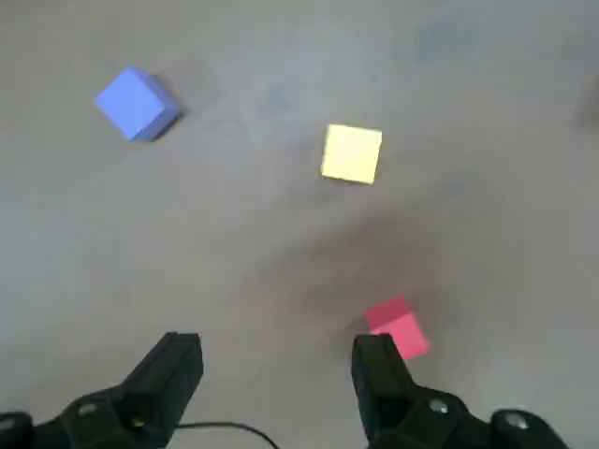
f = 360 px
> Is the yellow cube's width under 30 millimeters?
No
